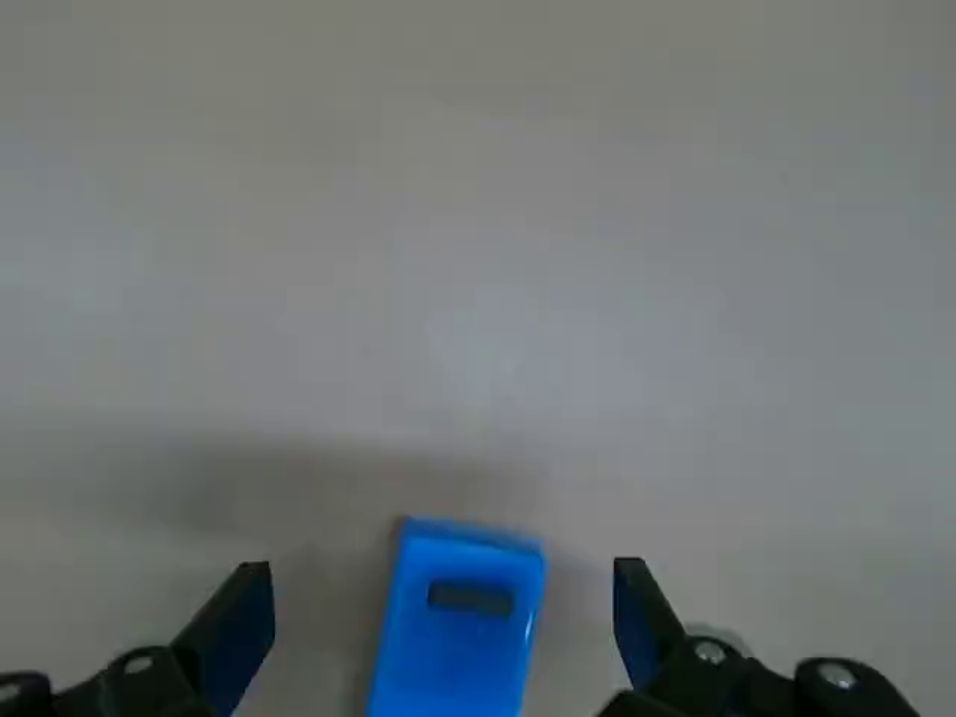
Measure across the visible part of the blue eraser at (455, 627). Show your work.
Physical span ≈ 5.0 cm
Opposite edges: (385, 614), (532, 642)
Apparent span = √((532 - 385)² + (642 - 614)²) = 150 px
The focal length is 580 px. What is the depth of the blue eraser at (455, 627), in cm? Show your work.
Distance = focal length × physical span / apparent span = 580 × 5.0 / 150 = 19.3 cm
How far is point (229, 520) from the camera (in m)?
0.226
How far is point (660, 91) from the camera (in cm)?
25.2
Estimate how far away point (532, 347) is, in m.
0.239
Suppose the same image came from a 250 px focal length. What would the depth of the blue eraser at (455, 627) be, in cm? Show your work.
Distance = focal length × physical span / apparent span = 250 × 5.0 / 150 = 8.3 cm
